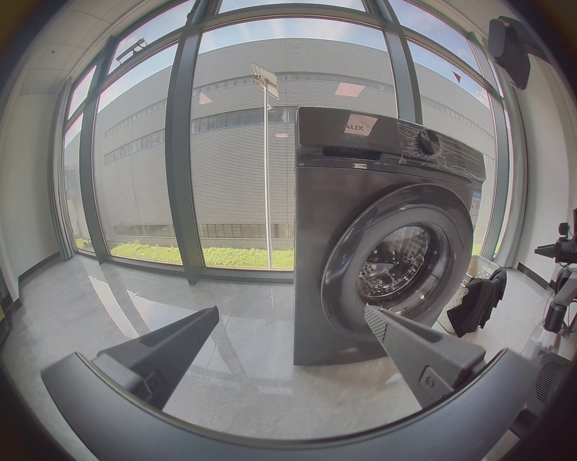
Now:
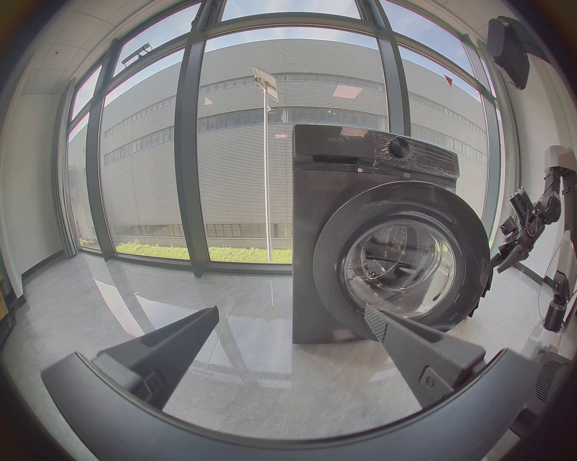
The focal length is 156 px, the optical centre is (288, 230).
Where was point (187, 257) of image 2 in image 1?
[180, 262]
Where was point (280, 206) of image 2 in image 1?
[281, 206]
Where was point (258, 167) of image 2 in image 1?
[257, 167]
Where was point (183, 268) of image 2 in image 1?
[177, 274]
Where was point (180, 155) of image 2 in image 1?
[172, 153]
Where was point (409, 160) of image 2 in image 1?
[438, 158]
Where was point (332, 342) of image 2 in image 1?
[337, 362]
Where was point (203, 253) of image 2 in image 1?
[197, 258]
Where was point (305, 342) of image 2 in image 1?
[307, 363]
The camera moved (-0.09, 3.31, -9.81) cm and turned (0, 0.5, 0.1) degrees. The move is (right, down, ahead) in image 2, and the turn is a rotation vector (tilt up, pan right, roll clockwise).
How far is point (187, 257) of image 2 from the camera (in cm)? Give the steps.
Match in image 1: (180, 262)
Lens distortion: too large to triangulate
Estimated depth ≈ 124.1 cm
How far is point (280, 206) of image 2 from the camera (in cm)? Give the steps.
Match in image 1: (281, 206)
Lens distortion: small
Corrected for the turn = (281, 206) rotated by (0, -0.5, -0.1) degrees = (280, 206)
Disparity in x = 280 - 280 = 0 px, too small to triangulate
Estimated depth ≈ 108.0 cm
